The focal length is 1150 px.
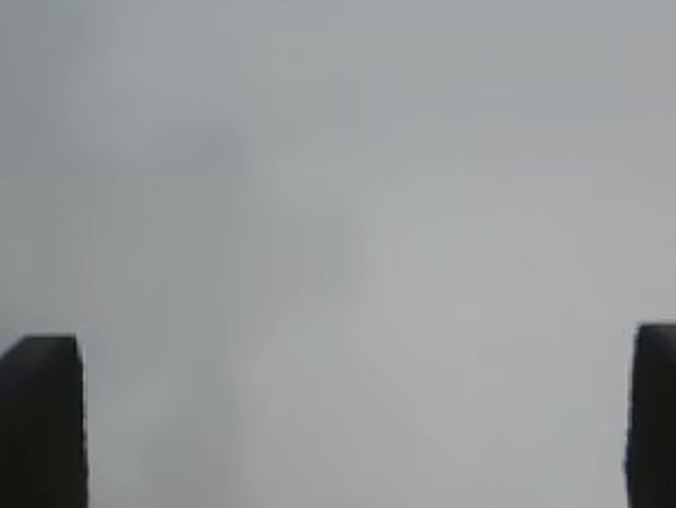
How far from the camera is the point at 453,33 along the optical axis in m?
0.418

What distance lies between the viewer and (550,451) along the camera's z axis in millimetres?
357

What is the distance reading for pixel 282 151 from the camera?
39.8 cm

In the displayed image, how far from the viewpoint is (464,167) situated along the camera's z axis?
0.395 meters

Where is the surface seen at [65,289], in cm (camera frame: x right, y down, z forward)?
(-8.8, 1.1, 37.7)

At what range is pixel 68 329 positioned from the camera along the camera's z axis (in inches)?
14.64

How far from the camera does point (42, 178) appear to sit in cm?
39.3

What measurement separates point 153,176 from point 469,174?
0.355 feet

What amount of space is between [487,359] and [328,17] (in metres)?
0.140

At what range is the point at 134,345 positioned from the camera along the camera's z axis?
37.0cm

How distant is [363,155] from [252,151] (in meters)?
0.038

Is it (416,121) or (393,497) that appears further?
(416,121)

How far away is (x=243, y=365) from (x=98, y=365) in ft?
0.148

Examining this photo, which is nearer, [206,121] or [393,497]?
[393,497]

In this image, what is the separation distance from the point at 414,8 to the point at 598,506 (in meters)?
0.185

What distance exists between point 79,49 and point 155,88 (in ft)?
0.110

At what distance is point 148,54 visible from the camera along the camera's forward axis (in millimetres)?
414

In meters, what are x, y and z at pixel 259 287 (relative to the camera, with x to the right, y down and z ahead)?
(-0.025, 0.011, 0.378)

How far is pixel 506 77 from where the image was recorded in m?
0.410

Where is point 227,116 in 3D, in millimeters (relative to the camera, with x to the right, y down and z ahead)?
(-39, -48, 404)
